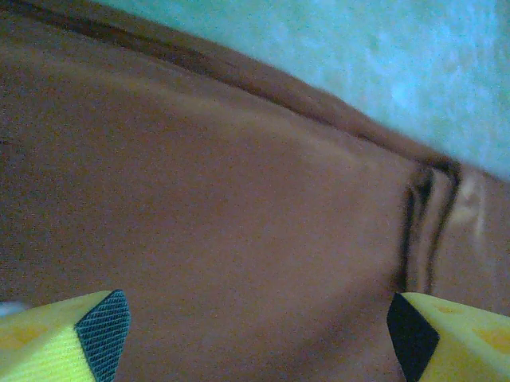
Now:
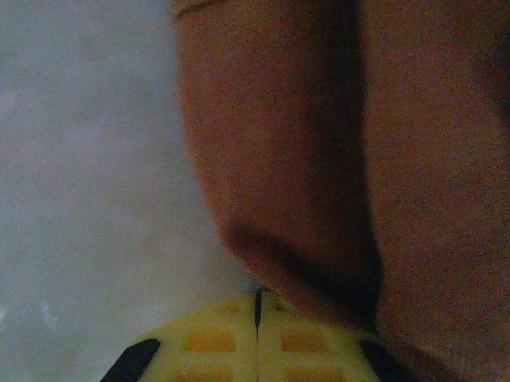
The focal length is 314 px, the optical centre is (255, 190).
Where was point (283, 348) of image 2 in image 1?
on the gripper
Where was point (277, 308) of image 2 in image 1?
on the gripper
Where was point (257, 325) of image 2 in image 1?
on the gripper
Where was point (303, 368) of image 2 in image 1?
on the gripper
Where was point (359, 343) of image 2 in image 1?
on the gripper
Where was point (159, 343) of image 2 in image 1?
on the gripper
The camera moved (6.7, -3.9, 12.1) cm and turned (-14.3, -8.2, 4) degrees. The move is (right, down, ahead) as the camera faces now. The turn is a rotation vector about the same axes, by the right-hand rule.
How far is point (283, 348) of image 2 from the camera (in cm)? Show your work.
In image 1: it moves with the camera, so can't triangulate
Depth by eye ≈ 6.0 cm
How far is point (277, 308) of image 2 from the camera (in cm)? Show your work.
In image 1: it moves with the camera, so can't triangulate
Depth by eye ≈ 8.0 cm
